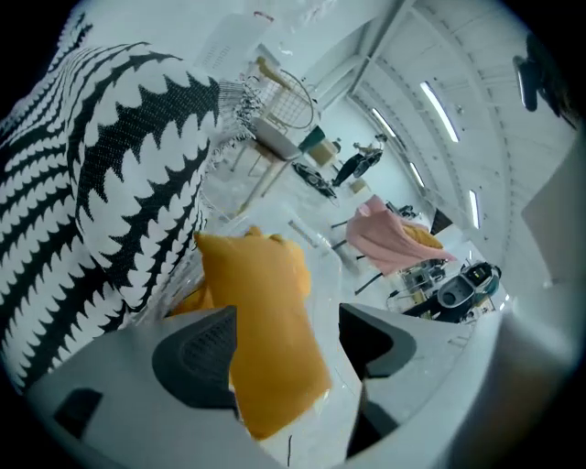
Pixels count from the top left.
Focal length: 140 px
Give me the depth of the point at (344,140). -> roughly 179.2 inches
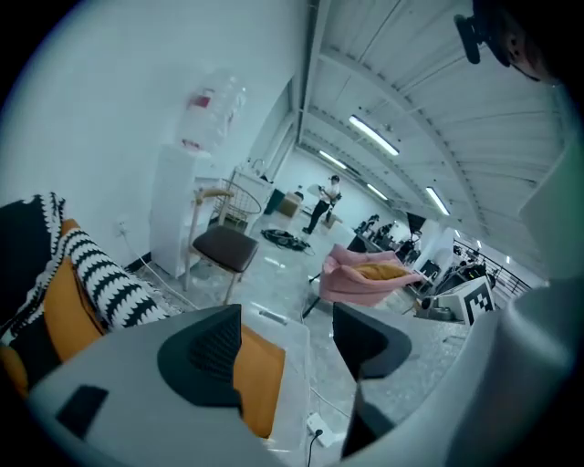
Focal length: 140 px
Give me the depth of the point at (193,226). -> roughly 25.0 inches
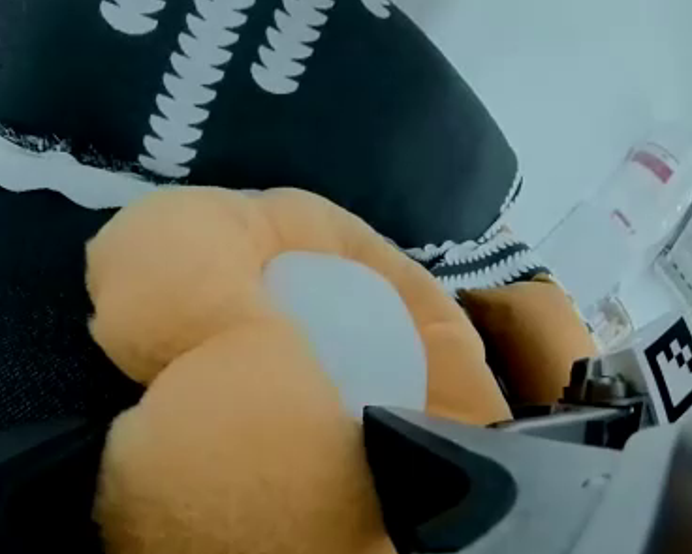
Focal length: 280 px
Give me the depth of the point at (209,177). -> roughly 9.2 inches
